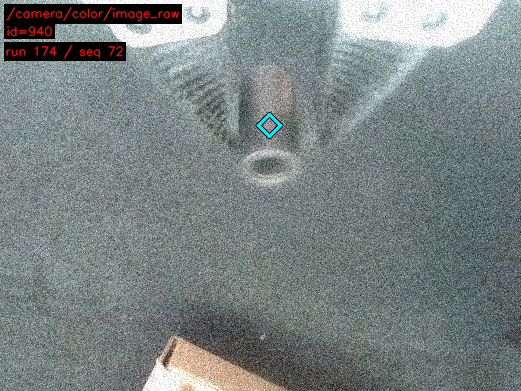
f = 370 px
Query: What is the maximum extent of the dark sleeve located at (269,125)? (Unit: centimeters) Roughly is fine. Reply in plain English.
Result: The longest visible dimension of the dark sleeve located at (269,125) is 4 centimeters.
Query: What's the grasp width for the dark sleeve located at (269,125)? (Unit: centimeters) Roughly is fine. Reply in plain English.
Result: The true width of the dark sleeve located at (269,125) is 2 centimeters.
